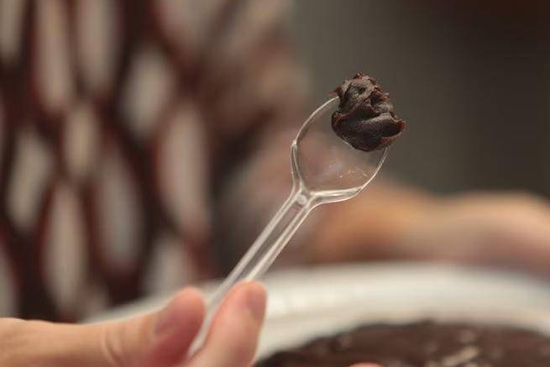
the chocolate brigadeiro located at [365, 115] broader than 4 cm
nope

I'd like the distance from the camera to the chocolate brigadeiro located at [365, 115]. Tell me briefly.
The camera is 35.7 cm from the chocolate brigadeiro located at [365, 115].

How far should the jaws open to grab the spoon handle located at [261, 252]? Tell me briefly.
0.7 cm wide.

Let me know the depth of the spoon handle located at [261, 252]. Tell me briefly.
The spoon handle located at [261, 252] sits about 34.5 cm away.

